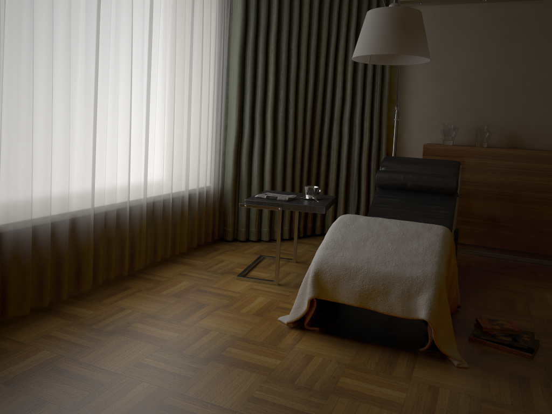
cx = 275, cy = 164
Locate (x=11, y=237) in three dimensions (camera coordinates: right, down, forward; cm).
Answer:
(-122, 34, 220)

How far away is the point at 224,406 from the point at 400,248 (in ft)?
3.61

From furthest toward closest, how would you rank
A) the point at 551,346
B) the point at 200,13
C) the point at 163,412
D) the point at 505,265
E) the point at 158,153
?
the point at 505,265, the point at 200,13, the point at 158,153, the point at 551,346, the point at 163,412

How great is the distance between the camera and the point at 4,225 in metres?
2.19

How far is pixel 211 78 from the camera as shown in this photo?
370 cm

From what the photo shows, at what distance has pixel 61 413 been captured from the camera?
5.26 feet

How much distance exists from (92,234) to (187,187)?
36.6 inches

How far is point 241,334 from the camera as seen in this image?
227 centimetres

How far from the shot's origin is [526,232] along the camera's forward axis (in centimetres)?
380

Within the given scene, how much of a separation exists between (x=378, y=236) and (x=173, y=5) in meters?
2.02

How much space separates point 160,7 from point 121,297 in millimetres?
1791

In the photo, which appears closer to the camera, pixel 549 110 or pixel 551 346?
pixel 551 346

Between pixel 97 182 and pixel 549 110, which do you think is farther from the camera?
pixel 549 110

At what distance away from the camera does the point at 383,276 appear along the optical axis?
2.18 meters

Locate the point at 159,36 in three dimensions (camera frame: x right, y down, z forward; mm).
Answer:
(-750, -821, 3058)

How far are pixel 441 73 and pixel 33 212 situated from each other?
11.8ft

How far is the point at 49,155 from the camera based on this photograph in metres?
2.32

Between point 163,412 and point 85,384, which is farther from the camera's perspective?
point 85,384

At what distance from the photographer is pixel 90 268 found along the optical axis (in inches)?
104

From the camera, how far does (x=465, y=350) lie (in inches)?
87.1

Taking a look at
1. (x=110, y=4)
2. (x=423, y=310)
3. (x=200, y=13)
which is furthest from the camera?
(x=200, y=13)

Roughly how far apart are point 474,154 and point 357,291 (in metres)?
2.24

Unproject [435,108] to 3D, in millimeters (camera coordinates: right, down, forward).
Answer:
(1491, -523, 4442)
